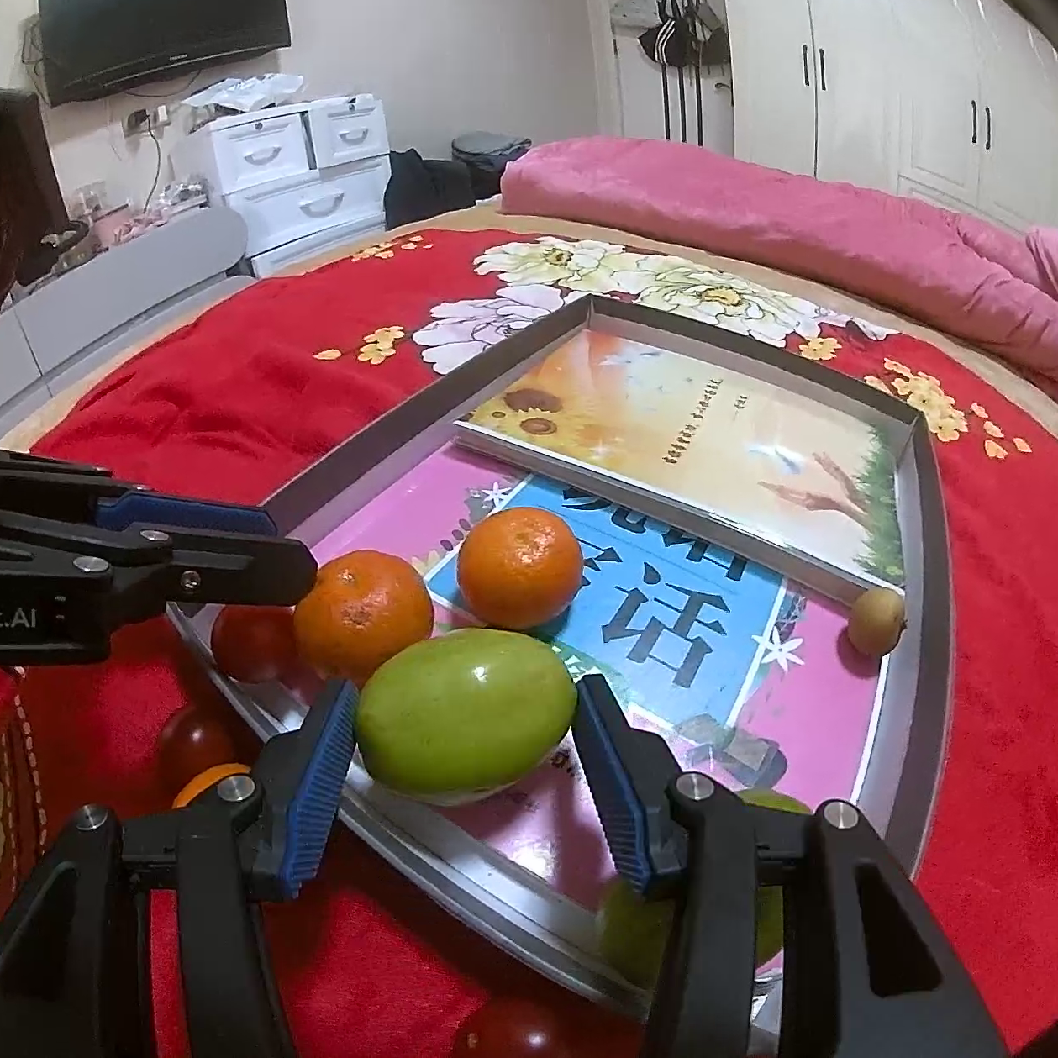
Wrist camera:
**To centre the red tomato at 195,741, which direction would be productive to pan, left or right? Answer in JSON.**
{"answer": "left"}

**Reading the image from left to right, which do you come to first, the red tomato at 195,741 or the large green fruit at 465,710? Answer in JSON.**
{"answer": "the red tomato"}

